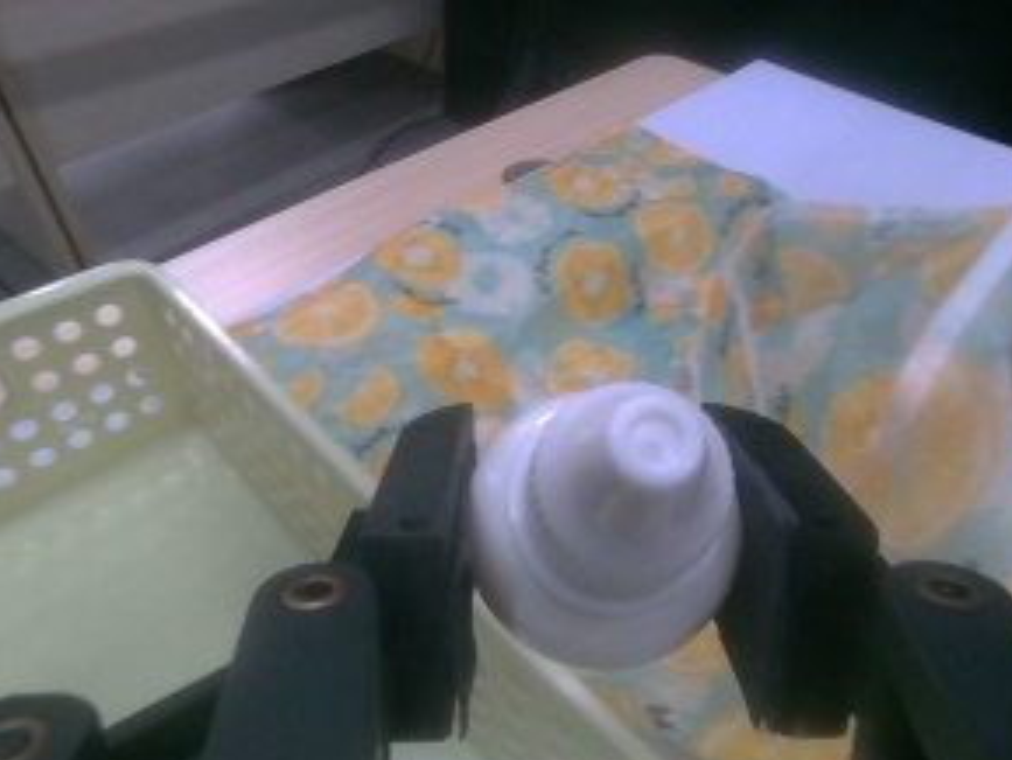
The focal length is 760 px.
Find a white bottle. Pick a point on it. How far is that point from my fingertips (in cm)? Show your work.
Where the fingertips would meet: pixel (584, 464), depth ~ 11.2 cm
White bottle: pixel (604, 495), depth ~ 7.1 cm
Ahead = object depth - fingertip depth = 7.1 - 11.2 = -4.1 cm
Right of the fingertips ~ -0.2 cm
Down from the fingertips ~ 0.1 cm
Total distance = sqrt(ahead**2 + right**2 + down**2) = sqrt((-4.1)**2 + (-0.2)**2 + 0.1**2) = 4.1 cm
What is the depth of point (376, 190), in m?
0.511
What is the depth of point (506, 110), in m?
1.639
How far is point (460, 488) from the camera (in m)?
0.085
